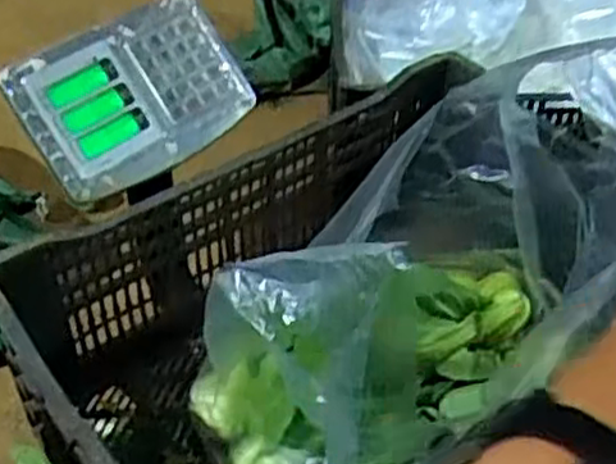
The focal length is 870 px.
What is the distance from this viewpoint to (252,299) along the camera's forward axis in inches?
24.70

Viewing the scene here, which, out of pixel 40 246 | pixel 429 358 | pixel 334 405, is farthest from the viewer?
pixel 429 358

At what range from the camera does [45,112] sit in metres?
0.837

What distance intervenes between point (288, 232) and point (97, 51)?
283 mm

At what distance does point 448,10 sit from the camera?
1.344m

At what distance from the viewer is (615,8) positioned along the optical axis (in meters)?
1.361

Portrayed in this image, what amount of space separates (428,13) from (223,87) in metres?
0.559

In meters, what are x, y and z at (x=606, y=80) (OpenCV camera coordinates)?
(0.212, -0.108, 0.631)

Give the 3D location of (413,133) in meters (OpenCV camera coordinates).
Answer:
(0.091, -0.085, 0.764)

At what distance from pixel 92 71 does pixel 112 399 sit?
35.1cm

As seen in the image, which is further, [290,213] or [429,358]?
[290,213]

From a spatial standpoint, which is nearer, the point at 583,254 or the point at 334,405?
the point at 334,405

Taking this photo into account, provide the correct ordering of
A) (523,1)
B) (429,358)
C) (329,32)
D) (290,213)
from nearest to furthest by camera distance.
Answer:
1. (429,358)
2. (290,213)
3. (523,1)
4. (329,32)

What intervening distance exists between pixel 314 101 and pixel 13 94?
0.747 metres

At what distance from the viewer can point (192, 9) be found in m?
0.939

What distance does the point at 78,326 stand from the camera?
0.863 m

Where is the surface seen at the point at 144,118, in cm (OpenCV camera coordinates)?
(-16.9, -11.7, 89.0)

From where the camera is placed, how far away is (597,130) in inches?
24.78

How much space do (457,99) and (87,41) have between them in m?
0.381

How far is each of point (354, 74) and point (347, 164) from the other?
0.305 m

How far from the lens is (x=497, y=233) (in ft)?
2.912

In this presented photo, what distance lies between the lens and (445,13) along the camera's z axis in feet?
4.426

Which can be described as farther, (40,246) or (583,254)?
(40,246)
